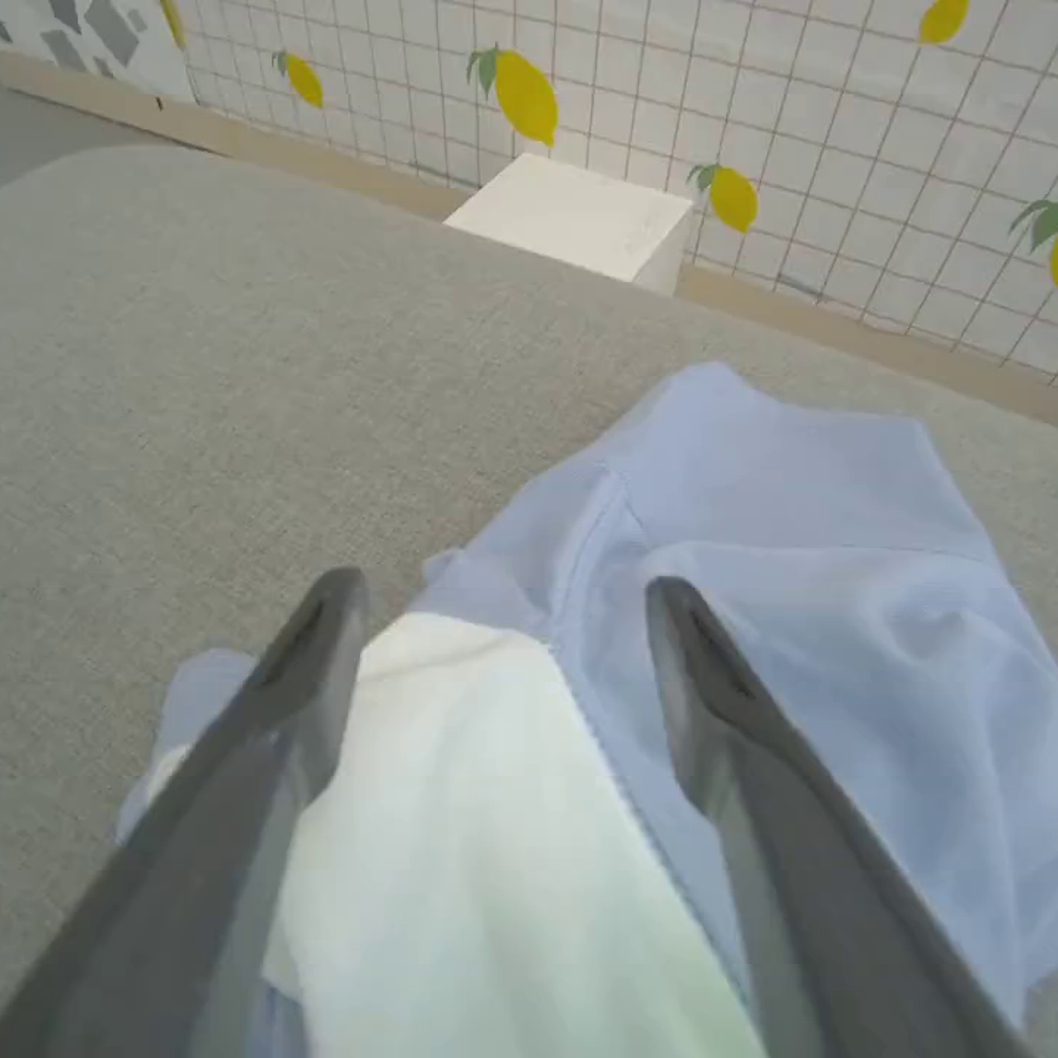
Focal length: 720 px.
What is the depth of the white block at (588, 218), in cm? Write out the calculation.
Actual size: about 24.2 cm
Opposite edges: (484, 186), (685, 249)
Size in the image = sqrt((685 - 484)^2 + (249 - 186)^2) = 211 px
Depth = focal length * actual size / size in the image = 720 * 24.2 / 211 = 82.6 cm
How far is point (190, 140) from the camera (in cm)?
118.4
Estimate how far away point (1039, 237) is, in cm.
65.4
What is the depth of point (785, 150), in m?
0.720
